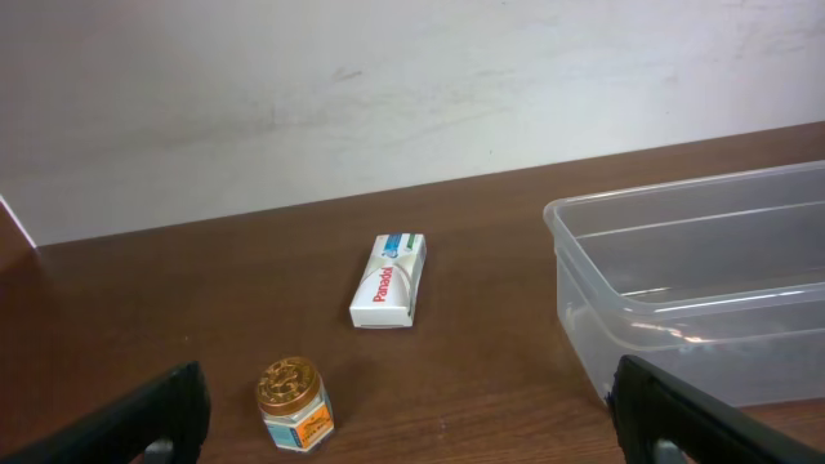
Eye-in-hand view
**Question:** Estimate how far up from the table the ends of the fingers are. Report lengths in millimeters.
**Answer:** 172 millimeters.

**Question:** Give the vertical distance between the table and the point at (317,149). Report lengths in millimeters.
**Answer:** 77 millimeters.

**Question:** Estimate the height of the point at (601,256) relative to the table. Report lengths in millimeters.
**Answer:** 48 millimeters.

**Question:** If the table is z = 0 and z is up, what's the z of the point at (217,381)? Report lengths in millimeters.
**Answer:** 0 millimeters.

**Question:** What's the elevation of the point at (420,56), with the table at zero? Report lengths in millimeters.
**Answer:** 177 millimeters.

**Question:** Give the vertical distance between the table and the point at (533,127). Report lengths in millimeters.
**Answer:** 60 millimeters.

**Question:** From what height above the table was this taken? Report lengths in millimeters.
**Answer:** 248 millimeters.

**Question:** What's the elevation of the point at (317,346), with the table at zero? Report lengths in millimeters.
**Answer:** 0 millimeters.

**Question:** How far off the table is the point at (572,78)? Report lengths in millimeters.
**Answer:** 119 millimeters.

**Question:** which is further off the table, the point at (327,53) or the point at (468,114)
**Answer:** The point at (327,53).

